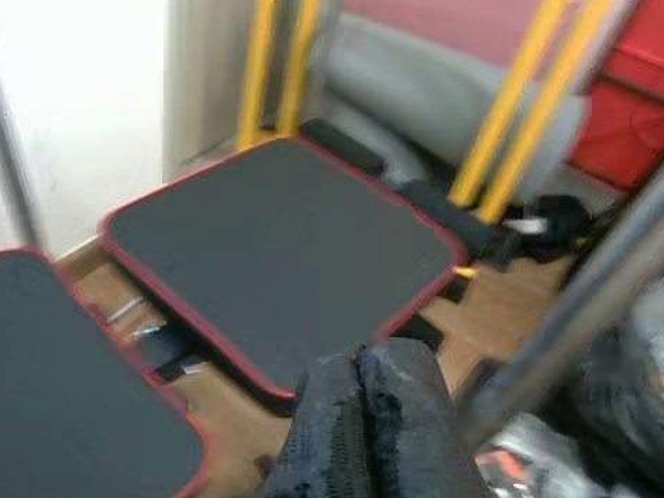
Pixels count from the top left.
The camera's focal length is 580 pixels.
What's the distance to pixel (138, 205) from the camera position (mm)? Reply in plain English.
I'd say 543 millimeters.
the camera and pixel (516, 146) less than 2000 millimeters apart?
Yes
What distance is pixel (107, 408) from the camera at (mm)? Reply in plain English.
Maybe 379 millimeters.
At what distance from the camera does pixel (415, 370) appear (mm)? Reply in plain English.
83 millimeters from the camera.
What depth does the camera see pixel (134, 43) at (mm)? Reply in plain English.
Estimated at 917 millimeters.
